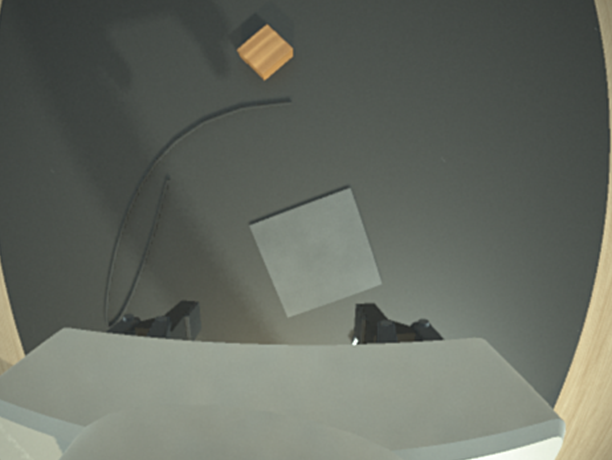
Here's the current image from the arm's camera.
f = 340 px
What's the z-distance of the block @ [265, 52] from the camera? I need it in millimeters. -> It's roughly 240 millimeters from the lens.
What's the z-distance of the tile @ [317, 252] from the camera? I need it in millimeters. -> It's roughly 288 millimeters from the lens.
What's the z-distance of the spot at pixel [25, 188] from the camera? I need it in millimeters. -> It's roughly 270 millimeters from the lens.
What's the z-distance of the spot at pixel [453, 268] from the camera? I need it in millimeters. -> It's roughly 297 millimeters from the lens.
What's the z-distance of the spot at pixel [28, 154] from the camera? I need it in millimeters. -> It's roughly 263 millimeters from the lens.
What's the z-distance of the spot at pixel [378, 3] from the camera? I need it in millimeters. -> It's roughly 250 millimeters from the lens.
